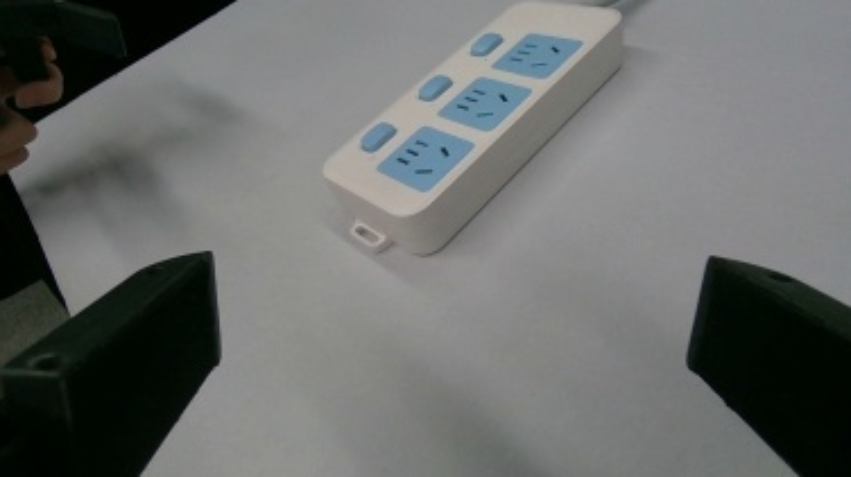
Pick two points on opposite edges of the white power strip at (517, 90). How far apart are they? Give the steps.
True size ≈ 17.6 cm
Endpoints: (352, 230), (613, 10)
Apparent size = √((613 − 352)² + (230 − 10)²) = 341 px
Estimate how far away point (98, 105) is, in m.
0.476
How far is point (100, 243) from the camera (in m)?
0.315
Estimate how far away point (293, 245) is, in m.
0.257
